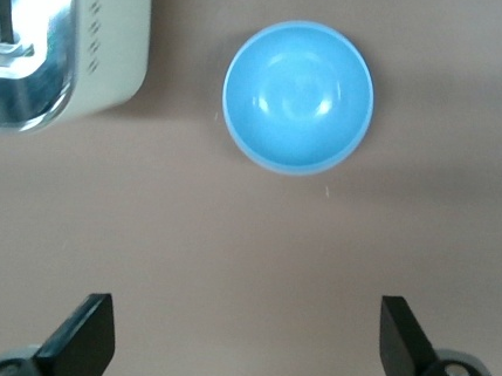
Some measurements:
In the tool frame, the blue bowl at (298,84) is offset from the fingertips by 0.033 m right, 0.102 m up and 0.282 m forward.
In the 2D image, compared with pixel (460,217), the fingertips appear lower.
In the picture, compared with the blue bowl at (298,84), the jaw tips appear lower.
